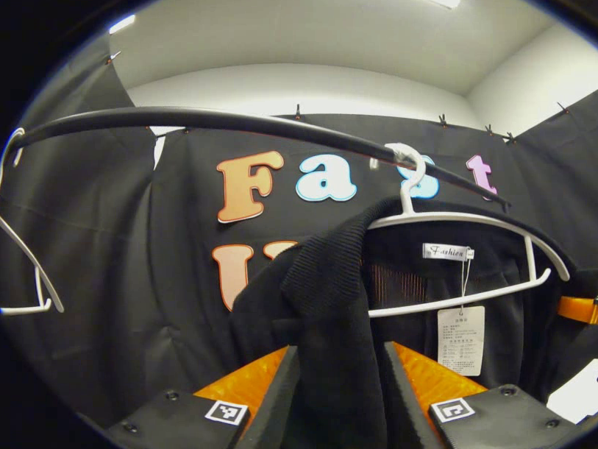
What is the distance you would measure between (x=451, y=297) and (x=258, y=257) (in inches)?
26.85

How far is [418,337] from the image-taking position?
0.18 m

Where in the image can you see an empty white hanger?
(23, 266)

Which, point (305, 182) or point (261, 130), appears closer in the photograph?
point (261, 130)

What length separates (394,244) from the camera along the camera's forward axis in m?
0.21

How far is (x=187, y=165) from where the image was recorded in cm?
96.6

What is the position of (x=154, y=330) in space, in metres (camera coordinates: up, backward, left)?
(-0.413, -0.663, 0.555)

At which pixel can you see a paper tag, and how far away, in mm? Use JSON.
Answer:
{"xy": [461, 340], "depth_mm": 156}

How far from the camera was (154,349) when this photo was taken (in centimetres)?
62.2

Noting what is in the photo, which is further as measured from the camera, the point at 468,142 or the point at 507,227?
the point at 468,142

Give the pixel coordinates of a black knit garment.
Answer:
(340,296)

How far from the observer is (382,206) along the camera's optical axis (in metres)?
0.21

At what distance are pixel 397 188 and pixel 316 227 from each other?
1.157 feet

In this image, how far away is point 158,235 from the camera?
0.83 m

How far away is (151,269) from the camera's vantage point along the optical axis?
772 millimetres

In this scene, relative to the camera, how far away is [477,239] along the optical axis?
0.598 feet

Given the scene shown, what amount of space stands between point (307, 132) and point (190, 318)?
2.923 feet

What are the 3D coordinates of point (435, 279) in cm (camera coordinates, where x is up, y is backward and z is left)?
(-5.8, -18.9, -12.8)

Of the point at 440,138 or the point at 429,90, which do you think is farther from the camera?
the point at 429,90

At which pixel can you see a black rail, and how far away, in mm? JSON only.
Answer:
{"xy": [237, 122], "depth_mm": 161}

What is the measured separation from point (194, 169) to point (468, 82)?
8.192 ft
